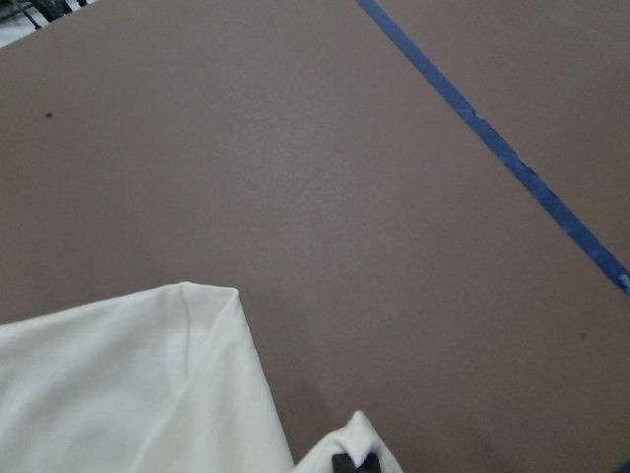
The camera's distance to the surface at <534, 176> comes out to twenty-four centimetres.
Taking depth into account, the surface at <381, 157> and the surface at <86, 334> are eighteen centimetres apart.
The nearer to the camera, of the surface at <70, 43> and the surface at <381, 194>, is the surface at <381, 194>.
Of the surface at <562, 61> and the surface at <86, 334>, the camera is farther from the surface at <562, 61>.
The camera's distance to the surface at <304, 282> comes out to twenty-three centimetres.
